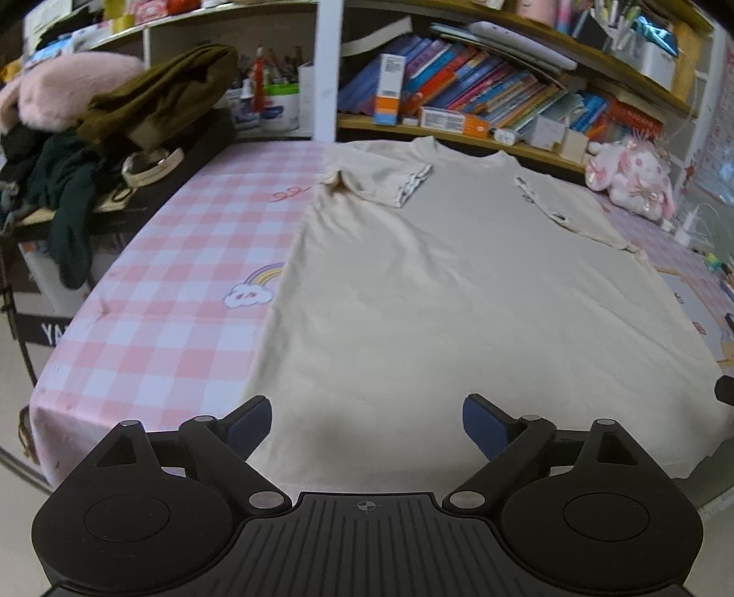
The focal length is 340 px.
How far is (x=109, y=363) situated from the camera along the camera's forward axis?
205mm

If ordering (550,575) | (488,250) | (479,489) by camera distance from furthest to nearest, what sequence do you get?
(488,250)
(479,489)
(550,575)

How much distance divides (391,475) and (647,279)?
447 mm

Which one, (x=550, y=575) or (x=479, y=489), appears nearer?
(x=550, y=575)

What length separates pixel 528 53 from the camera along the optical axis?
18.38 inches

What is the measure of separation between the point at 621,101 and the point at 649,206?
0.287m

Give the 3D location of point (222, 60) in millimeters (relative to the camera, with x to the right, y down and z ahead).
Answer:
(-227, -396, 388)

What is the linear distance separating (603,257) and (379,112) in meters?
0.462

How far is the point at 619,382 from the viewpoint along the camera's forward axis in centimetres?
23.2

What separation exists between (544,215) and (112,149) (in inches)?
26.05

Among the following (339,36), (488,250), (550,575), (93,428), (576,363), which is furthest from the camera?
(339,36)

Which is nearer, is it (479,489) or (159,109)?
(479,489)

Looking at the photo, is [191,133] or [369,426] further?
[191,133]

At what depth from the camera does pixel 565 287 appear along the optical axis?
0.320 metres

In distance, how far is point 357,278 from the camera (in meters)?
0.294

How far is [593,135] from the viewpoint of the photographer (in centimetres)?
59.9

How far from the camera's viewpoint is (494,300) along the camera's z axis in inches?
11.41

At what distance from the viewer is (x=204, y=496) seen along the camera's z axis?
5.6cm

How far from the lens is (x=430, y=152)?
56.0 cm

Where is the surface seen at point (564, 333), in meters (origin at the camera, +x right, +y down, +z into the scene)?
(0.174, 0.016, 0.269)

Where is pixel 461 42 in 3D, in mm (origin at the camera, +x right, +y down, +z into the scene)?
(187, -546, 504)

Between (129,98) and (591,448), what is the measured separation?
1.914 ft

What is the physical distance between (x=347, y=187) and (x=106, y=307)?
31.2 cm
